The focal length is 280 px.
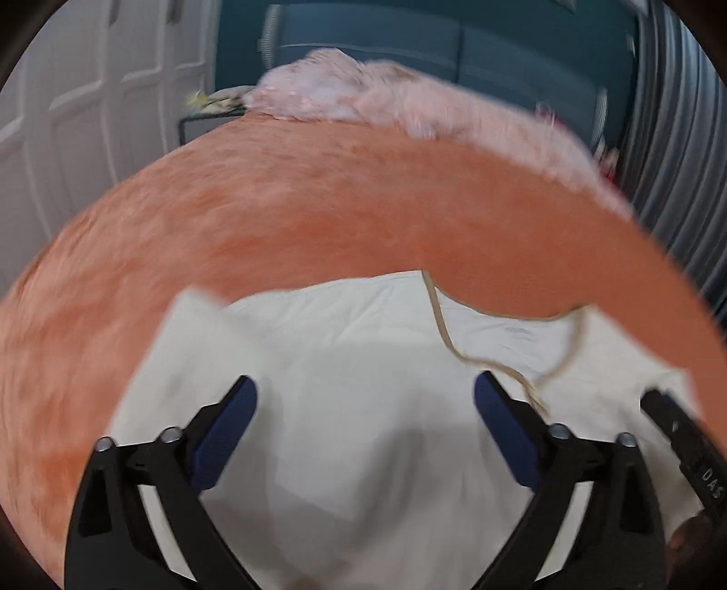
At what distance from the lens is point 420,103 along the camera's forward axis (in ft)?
2.584

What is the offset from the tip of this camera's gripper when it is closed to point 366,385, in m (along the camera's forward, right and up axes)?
(0.016, 0.002, -0.015)

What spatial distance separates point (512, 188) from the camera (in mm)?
529

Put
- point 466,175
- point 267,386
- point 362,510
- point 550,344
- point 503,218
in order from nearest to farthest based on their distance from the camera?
point 362,510
point 267,386
point 550,344
point 503,218
point 466,175

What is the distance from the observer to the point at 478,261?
29.0 centimetres

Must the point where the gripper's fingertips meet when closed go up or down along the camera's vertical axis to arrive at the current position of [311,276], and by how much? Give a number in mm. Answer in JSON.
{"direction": "up", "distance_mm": 50}

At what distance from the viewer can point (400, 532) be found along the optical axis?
0.092 meters

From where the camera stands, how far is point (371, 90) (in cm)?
76.9

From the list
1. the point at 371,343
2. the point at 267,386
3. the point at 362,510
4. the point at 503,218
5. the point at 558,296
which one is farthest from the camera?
the point at 503,218

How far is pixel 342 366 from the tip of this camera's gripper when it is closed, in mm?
25

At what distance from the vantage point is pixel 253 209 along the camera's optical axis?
1.032 feet

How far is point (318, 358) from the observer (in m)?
0.154

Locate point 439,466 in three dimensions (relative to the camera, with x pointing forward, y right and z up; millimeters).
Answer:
(118, 39, -88)

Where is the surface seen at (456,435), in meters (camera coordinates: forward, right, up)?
(0.132, 0.051, -0.077)

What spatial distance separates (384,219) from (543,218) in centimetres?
33.7

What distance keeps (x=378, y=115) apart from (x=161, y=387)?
3.060ft

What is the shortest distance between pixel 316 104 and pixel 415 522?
3.387 ft

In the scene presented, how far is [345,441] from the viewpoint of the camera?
0.123m

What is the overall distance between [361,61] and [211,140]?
883 mm

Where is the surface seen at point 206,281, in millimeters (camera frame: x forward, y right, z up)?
(218, -137, 11)

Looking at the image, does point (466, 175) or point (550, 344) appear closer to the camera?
point (550, 344)

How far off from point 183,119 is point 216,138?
0.927 metres

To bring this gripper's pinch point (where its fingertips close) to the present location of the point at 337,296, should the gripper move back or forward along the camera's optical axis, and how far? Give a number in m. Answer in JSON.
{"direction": "forward", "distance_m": 0.056}

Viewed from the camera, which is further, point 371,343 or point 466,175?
point 466,175

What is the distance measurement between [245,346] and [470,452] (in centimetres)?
14.0

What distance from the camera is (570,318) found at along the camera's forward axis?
219 mm
